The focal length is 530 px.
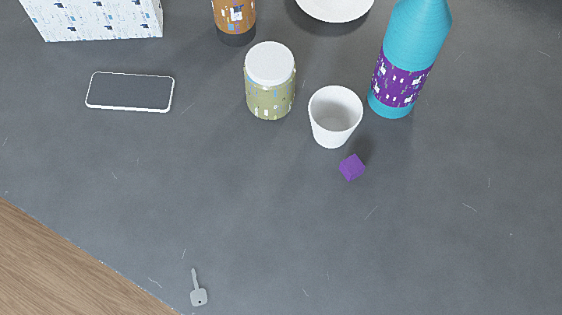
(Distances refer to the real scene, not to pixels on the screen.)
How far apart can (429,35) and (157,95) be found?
1.605ft

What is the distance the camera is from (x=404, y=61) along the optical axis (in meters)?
0.797

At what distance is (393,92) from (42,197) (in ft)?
1.981

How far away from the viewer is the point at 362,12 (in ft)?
3.390

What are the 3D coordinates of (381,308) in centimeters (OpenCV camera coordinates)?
(15.6, 23.4, 81.8)

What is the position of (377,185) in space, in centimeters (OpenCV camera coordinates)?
(16.5, 4.8, 90.2)

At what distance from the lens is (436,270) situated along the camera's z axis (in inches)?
33.19

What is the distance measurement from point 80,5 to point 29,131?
0.774 ft

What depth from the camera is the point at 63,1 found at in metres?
0.916

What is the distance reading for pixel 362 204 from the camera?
0.887 meters

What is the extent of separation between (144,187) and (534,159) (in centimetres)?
67.9

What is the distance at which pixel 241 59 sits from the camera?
1.004 meters

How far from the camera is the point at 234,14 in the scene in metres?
0.927

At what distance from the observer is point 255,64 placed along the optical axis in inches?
33.37
